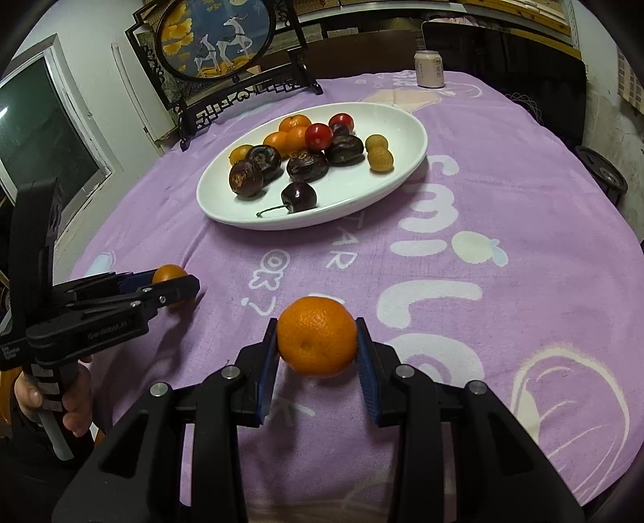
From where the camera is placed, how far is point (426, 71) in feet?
1.242

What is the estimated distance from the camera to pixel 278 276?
18.3 centimetres

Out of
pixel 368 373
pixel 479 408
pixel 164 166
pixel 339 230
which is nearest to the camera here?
pixel 479 408

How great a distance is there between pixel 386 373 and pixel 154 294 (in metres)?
0.150

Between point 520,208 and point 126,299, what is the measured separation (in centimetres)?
30.3

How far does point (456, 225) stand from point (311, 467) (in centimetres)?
18.5

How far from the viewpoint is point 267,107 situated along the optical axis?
0.548m

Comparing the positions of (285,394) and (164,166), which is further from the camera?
(164,166)

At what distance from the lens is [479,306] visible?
0.413ft

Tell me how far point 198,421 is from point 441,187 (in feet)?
0.761

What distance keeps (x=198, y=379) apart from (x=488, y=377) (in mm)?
179

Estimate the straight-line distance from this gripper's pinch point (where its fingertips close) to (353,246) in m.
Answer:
0.077

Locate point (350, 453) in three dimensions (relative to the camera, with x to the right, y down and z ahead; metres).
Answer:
(0.016, 0.094, 0.095)

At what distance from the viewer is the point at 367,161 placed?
0.788ft

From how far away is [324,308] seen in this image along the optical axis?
0.343 feet

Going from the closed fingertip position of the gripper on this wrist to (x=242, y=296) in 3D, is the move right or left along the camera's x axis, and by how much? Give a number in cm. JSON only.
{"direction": "left", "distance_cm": 5.8}

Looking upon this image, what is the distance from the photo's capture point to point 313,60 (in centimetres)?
94.6

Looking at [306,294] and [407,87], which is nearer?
[306,294]

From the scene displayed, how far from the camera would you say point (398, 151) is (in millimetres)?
232

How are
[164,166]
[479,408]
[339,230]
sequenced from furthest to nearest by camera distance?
[164,166] > [339,230] > [479,408]

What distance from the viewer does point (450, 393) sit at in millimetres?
70

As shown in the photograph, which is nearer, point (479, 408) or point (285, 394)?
point (479, 408)

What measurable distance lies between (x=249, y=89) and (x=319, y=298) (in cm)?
65.7

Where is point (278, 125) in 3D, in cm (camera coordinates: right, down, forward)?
(-6.0, -20.6, 32.6)

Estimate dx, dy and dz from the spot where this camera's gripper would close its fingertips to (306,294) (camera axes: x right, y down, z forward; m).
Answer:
(-0.010, -0.015, 0.038)

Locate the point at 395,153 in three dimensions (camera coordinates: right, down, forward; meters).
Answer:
(0.080, -0.114, 0.233)

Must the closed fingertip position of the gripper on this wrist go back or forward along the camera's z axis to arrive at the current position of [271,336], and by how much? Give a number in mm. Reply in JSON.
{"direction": "back", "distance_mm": 25}
